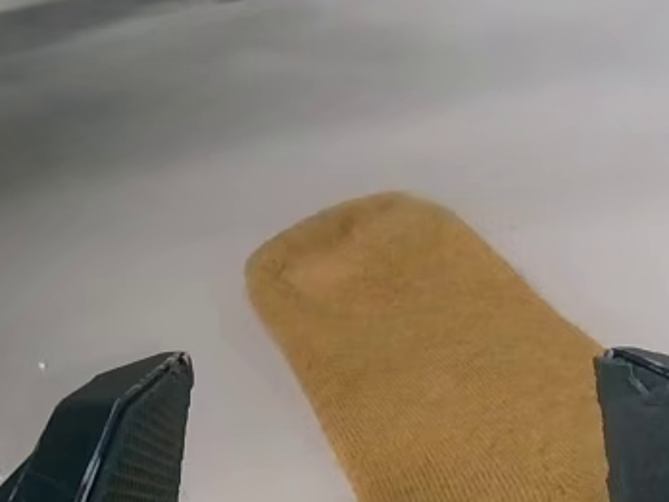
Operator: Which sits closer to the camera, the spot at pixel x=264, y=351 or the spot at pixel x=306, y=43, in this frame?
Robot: the spot at pixel x=264, y=351
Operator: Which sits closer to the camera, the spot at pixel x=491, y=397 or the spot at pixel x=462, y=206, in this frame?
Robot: the spot at pixel x=491, y=397
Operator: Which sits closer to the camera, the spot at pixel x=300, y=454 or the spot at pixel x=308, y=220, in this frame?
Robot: the spot at pixel x=300, y=454
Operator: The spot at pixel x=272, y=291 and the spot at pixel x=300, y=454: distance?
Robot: roughly 61 mm
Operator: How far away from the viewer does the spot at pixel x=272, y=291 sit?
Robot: roughly 224 mm
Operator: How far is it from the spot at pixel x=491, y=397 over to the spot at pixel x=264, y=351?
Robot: roughly 63 mm
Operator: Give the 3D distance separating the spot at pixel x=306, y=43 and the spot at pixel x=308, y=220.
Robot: roughly 150 mm
